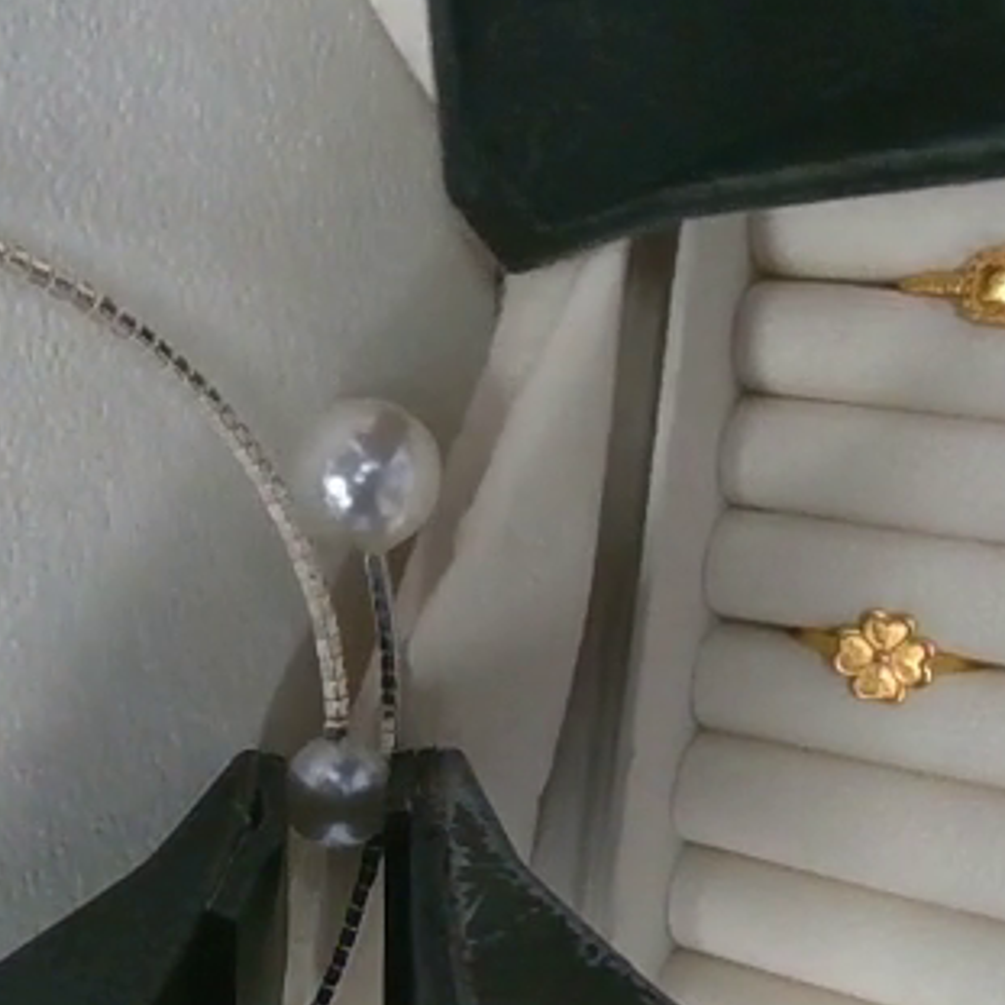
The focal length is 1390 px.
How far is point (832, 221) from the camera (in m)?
0.148
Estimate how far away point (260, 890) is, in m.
0.105
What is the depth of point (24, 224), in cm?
12.6
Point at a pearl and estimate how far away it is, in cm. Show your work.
Pixel: (370, 457)
Edges: (307, 439), (432, 507)
Apparent size = √((432 − 307)² + (507 − 439)²) = 142 px
Physical size ≈ 1.5 cm
Depth = focal length × physical size / apparent size = 1390 × 1.5 / 142 = 14.7 cm
